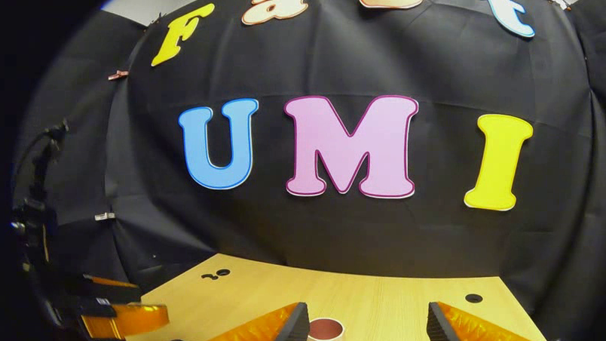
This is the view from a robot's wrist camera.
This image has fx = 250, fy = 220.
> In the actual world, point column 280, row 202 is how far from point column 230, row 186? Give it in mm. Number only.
184
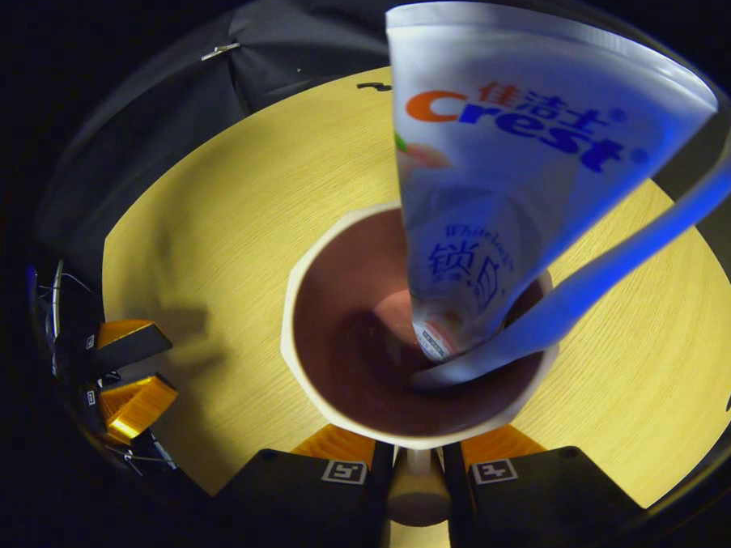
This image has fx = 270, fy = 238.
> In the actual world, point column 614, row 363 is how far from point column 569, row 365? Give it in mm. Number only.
47
